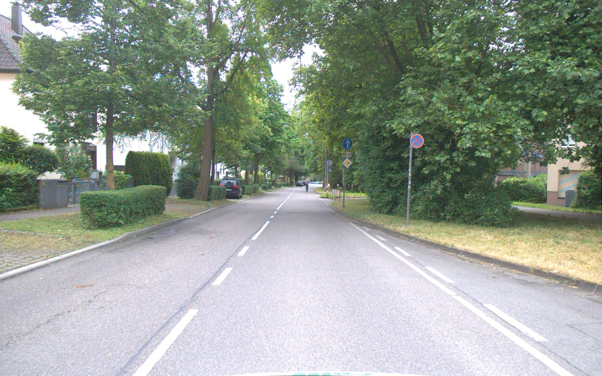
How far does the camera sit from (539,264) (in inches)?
364

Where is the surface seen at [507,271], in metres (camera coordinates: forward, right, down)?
(9.30, 3.70, 1.51)

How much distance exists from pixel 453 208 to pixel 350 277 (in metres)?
10.0

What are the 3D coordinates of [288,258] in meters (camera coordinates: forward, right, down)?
(10.52, -0.36, 1.45)

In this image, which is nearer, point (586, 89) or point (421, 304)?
point (421, 304)

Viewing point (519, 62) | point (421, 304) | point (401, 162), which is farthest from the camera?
point (401, 162)

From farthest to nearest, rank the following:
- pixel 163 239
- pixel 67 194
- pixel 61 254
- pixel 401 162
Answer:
pixel 67 194 > pixel 401 162 > pixel 163 239 > pixel 61 254

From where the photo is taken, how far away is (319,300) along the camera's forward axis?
6.68 metres

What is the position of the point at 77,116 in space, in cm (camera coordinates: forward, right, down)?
(1455, -655, -187)

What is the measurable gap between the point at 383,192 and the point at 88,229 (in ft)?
39.2

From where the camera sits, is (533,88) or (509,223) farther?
(509,223)

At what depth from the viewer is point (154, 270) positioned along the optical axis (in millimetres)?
8928

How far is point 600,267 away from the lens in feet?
27.7

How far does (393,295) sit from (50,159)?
58.4ft

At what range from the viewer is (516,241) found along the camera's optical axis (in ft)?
39.8

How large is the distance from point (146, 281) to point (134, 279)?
30cm

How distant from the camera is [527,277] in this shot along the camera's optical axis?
8.71 m

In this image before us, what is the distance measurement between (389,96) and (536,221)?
8.20 metres

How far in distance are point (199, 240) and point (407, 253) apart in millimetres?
5466

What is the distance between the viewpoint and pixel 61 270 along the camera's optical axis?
8788 mm

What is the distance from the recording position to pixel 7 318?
18.7 ft

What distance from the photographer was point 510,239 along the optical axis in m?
12.6

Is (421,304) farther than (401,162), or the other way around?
(401,162)
